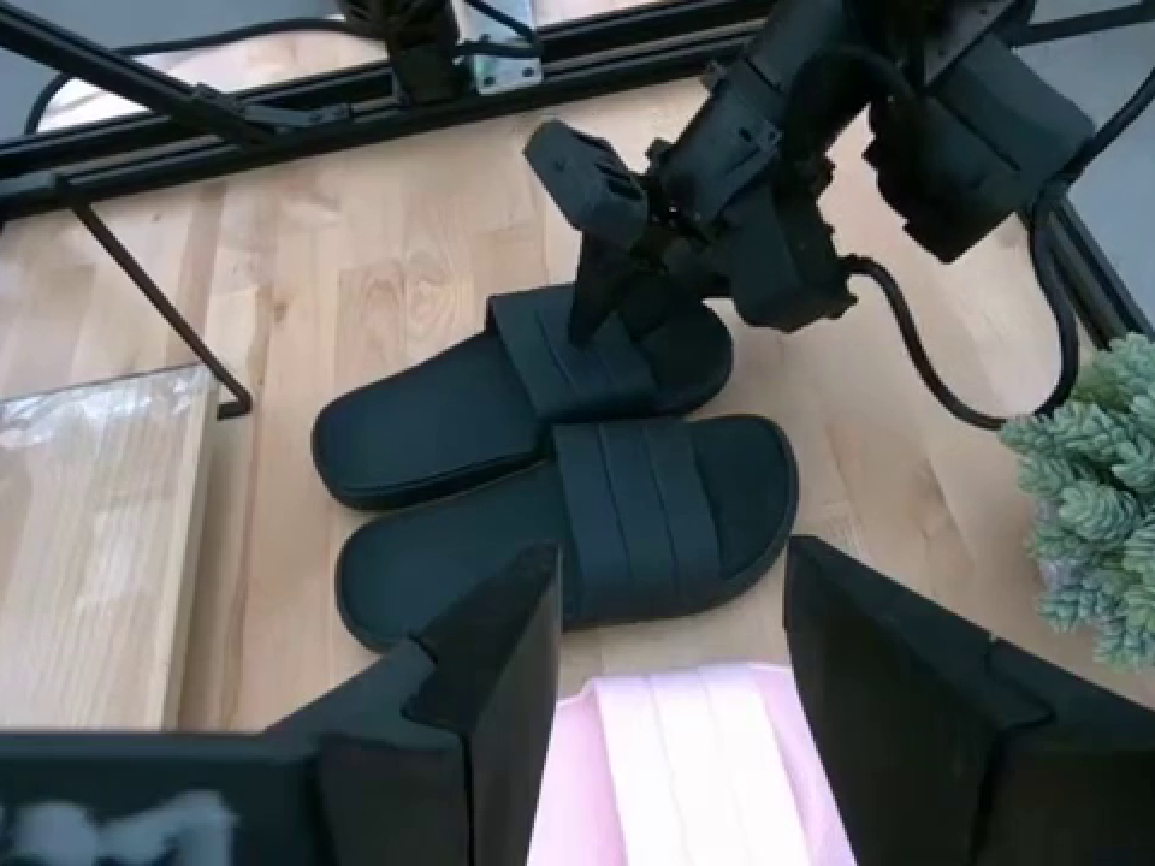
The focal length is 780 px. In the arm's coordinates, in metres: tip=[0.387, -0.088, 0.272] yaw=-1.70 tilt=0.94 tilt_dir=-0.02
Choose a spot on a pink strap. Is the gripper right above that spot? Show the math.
Pink strap: pixel (670, 737)
Spot straight below the gripper: (705, 799)
Error right in the image ≈ -0.012 m
Error up in the image ≈ 0.024 m
Image right, in the arm's axes = (cos(yaw), sin(yaw)) = (cos(-1.70), sin(-1.70)) = (-0.129, -0.992)
Image up, in the arm's axes = (-sin(yaw), cos(yaw)) = (0.992, -0.129)
Move = error right × image right + error up × image up = -0.012 × (-0.129, -0.992) + 0.024 × (0.992, -0.129) = (0.025, 0.009) m
New position = tip + move = (0.387, -0.088) + (0.025, 0.009) = (0.412, -0.079) m
Length of the move = √(0.025² + 0.009²) = 0.027 m
Lined up (within 0.02 m)? 0.027 ≥ 0.02, so no
